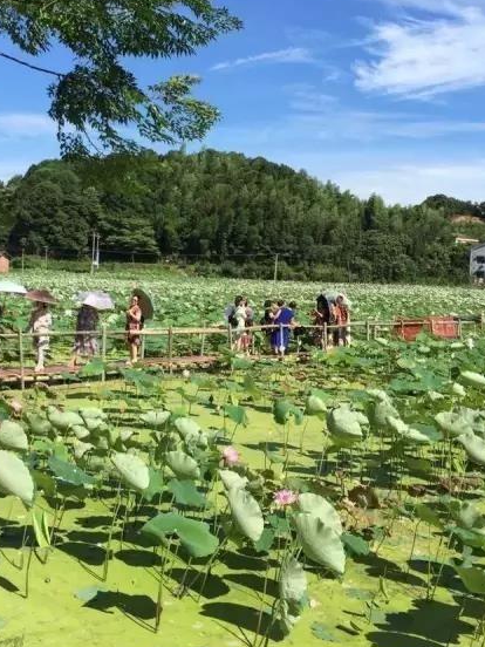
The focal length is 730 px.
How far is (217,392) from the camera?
8863 millimetres

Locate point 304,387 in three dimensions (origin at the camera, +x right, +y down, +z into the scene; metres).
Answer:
(0.76, 0.79, 9.25)

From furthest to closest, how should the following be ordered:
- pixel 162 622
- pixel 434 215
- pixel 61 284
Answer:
pixel 434 215
pixel 61 284
pixel 162 622

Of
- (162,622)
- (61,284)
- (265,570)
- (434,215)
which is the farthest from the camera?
(434,215)

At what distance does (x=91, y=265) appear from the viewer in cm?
5806

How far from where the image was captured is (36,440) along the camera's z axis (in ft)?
15.9

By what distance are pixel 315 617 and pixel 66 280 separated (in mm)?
35498

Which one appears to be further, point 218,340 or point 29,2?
point 218,340

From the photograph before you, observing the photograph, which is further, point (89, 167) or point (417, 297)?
point (417, 297)

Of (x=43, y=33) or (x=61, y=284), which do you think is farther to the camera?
(x=61, y=284)

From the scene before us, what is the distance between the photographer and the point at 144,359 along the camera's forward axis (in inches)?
393

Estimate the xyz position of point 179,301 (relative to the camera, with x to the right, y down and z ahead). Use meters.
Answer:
(-1.74, -0.61, 20.01)

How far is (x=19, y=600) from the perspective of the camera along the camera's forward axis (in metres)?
3.07

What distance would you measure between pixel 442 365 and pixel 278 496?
277 inches

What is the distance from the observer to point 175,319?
1491 cm

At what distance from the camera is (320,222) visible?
66770 mm

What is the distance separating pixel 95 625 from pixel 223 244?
63.0 m

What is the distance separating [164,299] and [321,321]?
920 cm

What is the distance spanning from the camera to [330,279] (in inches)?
2484

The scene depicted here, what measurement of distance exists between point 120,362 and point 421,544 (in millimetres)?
5883

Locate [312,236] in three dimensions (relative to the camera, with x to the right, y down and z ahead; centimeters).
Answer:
(632, -799, 6636)

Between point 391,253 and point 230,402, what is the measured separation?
197ft

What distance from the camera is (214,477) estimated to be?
457cm
